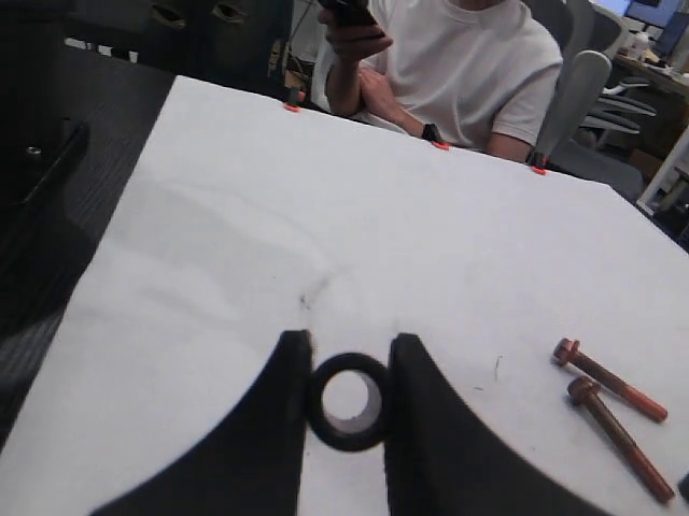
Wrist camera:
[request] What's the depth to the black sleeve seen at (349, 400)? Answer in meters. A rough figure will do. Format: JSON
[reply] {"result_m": 0.26}
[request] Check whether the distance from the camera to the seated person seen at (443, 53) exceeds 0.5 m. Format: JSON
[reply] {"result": true}
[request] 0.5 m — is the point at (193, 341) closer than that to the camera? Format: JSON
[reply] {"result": true}
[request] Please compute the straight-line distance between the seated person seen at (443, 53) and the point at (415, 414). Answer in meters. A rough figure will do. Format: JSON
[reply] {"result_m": 1.02}
